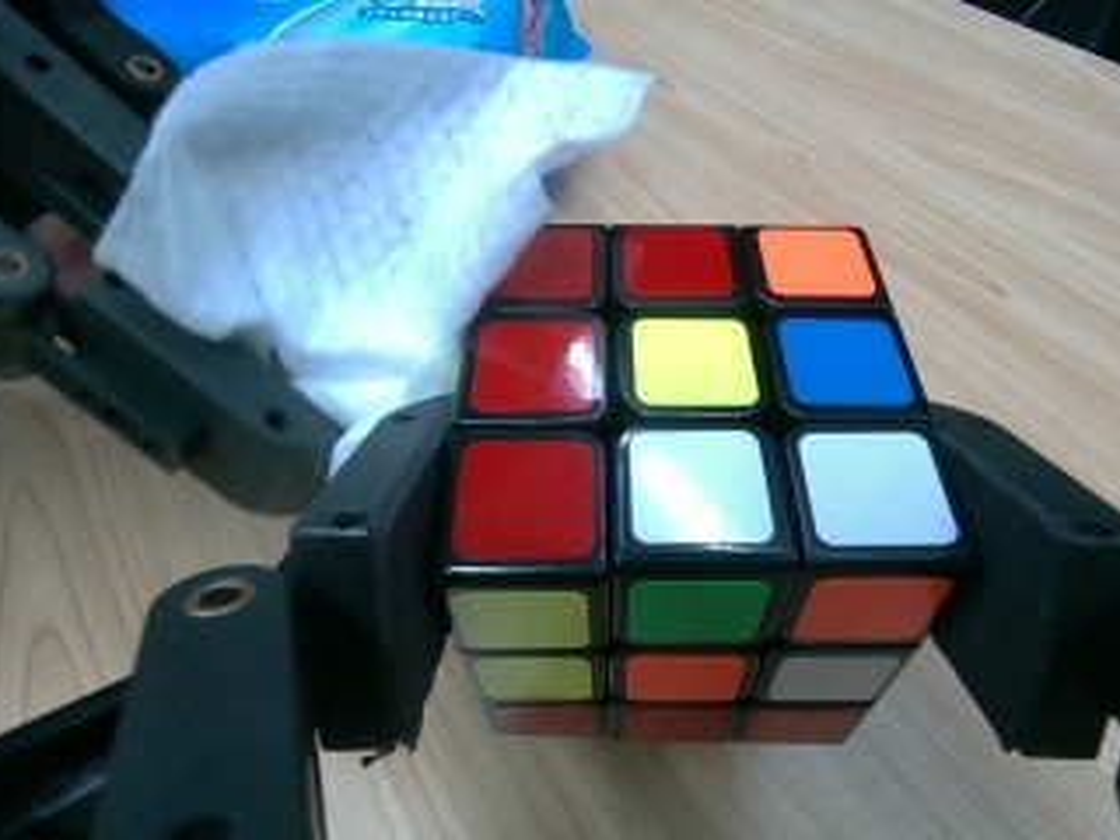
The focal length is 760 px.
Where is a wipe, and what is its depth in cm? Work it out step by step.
Position in the image: (334, 208)
Opposite edges: (201, 73), (500, 275)
Span in the image = √((500 - 201)² + (275 - 73)²) = 361 px
Physical span ≈ 4.4 cm
Distance = focal length · physical span / span in the image = 760 · 4.4 / 361 = 9.3 cm
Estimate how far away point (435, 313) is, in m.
0.096
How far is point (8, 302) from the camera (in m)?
0.089
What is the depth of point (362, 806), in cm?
14.7
